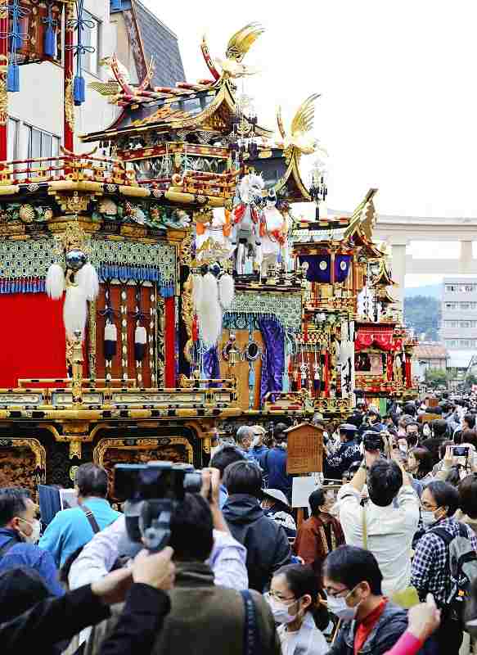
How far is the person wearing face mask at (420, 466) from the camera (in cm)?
1212.5
